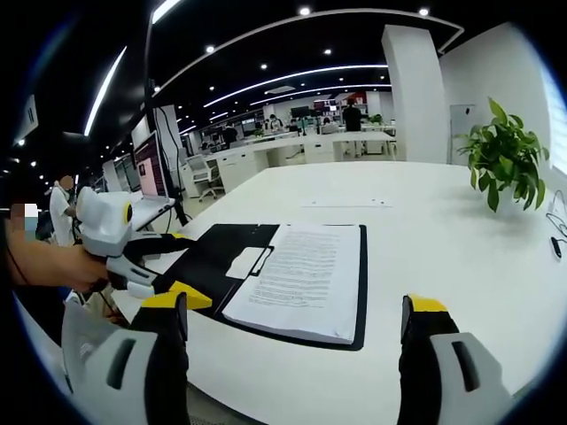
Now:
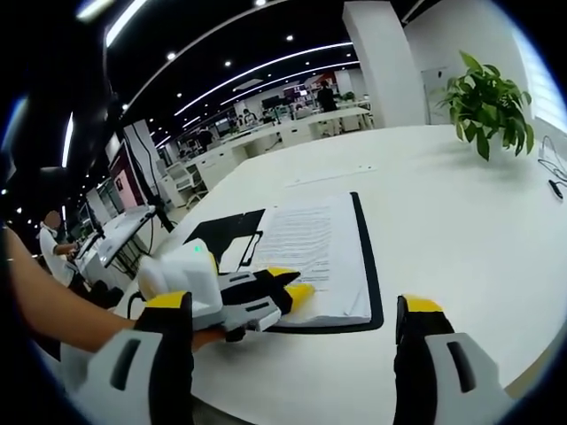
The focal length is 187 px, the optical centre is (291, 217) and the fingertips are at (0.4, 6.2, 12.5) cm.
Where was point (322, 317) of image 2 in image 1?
[314, 333]
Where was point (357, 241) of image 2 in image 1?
[356, 271]
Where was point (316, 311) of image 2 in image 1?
[309, 327]
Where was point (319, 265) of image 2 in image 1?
[320, 287]
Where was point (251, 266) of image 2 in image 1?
[259, 276]
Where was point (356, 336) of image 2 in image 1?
[340, 353]
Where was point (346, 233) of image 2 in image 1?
[349, 262]
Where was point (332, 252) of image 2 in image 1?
[333, 278]
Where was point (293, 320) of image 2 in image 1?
[289, 330]
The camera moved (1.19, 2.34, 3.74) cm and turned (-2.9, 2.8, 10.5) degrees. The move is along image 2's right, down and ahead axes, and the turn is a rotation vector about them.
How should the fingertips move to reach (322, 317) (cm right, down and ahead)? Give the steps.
Match in image 1: (314, 333)
Lens distortion: too large to triangulate
Depth by eye ~ 19.5 cm
Right of the camera ~ 3.7 cm
Down from the camera ~ 11.8 cm
Offset = (right, down, depth) - fingertips = (3.7, 11.8, 19.5) - (0.4, 6.2, 12.5) = (3.3, 5.6, 7.0) cm
Between the fingers? no
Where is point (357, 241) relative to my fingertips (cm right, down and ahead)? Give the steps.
Match in image 1: (356, 271)
Lens distortion: small
Corrected for the turn = (356, 271) rotated by (2.9, -2.8, -10.5) degrees = (353, 249)
Parallax in y = 249 - 241 = 8 px, too small to triangulate
Depth by eye ~ 28.0 cm
Right of the camera ~ 10.4 cm
Down from the camera ~ 3.8 cm
Offset = (right, down, depth) - fingertips = (10.4, 3.8, 28.0) - (0.4, 6.2, 12.5) = (10.0, -2.4, 15.5) cm
Between the fingers? no
